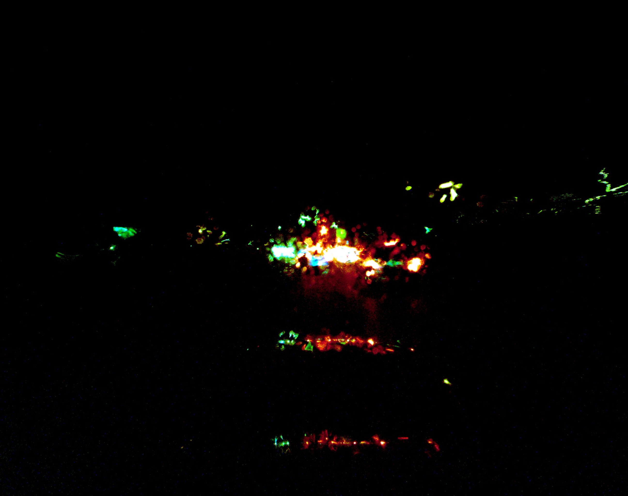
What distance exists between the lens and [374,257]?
8.21 m

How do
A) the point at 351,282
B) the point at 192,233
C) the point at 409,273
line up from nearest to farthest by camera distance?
the point at 409,273 → the point at 351,282 → the point at 192,233

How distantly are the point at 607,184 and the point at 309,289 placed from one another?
24.0 metres

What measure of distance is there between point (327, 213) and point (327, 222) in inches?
98.0

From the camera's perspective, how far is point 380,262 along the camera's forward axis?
816 cm

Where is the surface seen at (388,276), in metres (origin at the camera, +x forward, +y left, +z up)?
(8.08, -2.41, -1.01)

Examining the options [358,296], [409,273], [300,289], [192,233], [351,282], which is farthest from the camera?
[192,233]

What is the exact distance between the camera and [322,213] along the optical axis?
61.5 meters

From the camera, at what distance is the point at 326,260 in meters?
14.5

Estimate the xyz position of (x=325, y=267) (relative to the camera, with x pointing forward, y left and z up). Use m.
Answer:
(14.53, -0.47, -1.30)

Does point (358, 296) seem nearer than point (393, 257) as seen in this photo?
Yes

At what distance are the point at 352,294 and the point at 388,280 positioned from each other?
54.8 inches

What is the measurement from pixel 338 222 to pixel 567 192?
43713 millimetres

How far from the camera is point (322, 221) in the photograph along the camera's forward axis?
61936 mm

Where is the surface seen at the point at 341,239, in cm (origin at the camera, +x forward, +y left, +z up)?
(6197, -607, 186)

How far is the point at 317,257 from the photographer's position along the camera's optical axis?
573 inches

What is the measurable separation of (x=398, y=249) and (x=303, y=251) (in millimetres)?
20013

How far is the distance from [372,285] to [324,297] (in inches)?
77.8

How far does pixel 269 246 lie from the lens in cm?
5366

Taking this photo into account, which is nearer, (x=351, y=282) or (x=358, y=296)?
(x=358, y=296)

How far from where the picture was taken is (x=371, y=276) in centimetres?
818

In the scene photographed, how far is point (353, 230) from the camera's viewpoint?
61.5 meters

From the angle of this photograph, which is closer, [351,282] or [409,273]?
[409,273]
